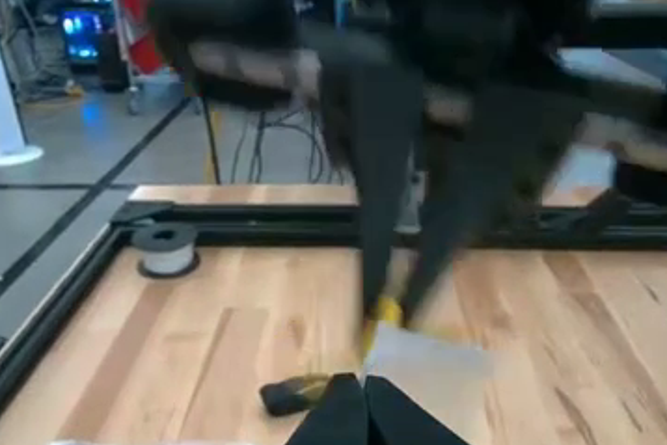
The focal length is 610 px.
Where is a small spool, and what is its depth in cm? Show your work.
Location: (164, 241)
Endpoints: (140, 251), (194, 251)
Size in the image = 194 − 140 = 54 px
True size ≈ 5.4 cm
Depth = focal length × true size / size in the image = 610 × 5.4 / 54 = 61.0 cm
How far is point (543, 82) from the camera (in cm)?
16.5
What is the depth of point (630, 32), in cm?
89.7
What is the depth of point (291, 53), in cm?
18.6
